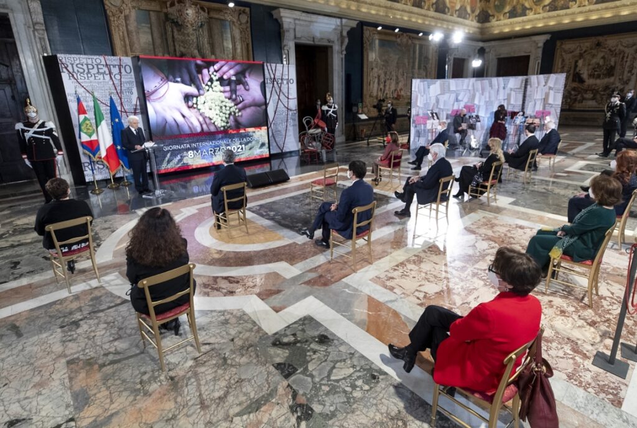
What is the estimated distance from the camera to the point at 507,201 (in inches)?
243

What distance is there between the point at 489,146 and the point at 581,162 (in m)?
5.02

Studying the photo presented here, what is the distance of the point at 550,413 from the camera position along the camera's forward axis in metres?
1.76

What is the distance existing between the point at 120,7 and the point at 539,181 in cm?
1014

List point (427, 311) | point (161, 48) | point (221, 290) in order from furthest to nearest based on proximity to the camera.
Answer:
point (161, 48) → point (221, 290) → point (427, 311)

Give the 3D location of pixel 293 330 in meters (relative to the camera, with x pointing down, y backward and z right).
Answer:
(0.98, -2.97, -0.21)

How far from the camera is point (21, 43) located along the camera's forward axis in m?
7.04

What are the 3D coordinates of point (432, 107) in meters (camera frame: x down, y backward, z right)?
(-3.32, -11.06, 3.58)

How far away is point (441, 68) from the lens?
56.2 ft

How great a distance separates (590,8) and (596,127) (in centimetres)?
499

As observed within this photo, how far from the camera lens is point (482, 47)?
18.6 meters

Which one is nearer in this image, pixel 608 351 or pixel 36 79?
pixel 608 351

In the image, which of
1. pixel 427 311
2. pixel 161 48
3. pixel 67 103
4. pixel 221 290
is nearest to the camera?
pixel 427 311

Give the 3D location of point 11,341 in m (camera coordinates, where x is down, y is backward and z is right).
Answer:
(1.06, -2.94, -2.55)

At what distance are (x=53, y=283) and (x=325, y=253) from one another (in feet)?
9.90

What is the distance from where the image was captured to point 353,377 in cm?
247

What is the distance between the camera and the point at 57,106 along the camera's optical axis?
24.1 ft

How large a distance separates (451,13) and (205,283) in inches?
706

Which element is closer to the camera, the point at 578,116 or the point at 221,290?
the point at 221,290

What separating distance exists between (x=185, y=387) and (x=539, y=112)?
10630mm

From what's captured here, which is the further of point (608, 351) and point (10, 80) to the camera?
point (10, 80)

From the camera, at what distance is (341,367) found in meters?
2.55

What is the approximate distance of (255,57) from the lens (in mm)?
10672
